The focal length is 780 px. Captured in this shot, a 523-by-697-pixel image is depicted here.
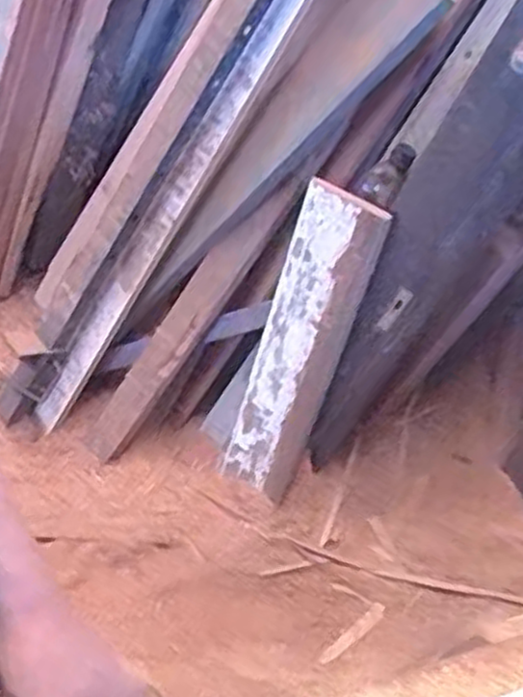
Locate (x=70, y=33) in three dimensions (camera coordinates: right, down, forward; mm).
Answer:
(-351, -560, 1469)

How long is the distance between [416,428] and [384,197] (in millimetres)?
573

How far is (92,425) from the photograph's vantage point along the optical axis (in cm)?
156.4

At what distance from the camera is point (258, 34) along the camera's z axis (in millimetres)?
1231

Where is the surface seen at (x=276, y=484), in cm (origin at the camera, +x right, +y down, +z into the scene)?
(2.7, 26.5, 147.6)

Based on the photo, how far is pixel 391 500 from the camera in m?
1.565

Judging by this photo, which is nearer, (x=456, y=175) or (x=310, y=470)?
(x=456, y=175)

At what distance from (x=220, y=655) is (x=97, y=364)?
59.9cm

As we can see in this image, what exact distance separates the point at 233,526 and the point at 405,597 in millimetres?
347

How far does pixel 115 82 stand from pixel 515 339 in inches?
36.41

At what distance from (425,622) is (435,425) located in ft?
1.320

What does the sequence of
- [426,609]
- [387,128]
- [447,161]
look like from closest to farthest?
1. [447,161]
2. [387,128]
3. [426,609]

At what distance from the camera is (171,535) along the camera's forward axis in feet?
4.769

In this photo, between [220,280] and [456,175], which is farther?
[220,280]

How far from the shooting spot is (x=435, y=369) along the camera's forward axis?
1.667 metres

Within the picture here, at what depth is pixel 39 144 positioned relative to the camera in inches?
62.37

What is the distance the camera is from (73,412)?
1564 millimetres

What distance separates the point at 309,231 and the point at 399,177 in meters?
0.149

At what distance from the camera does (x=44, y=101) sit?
1538 millimetres

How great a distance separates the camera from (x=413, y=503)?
1560 mm

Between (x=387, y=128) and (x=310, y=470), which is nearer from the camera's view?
(x=387, y=128)

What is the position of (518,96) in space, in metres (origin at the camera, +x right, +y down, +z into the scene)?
(0.325, -0.315, 1.104)

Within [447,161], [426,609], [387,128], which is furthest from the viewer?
[426,609]
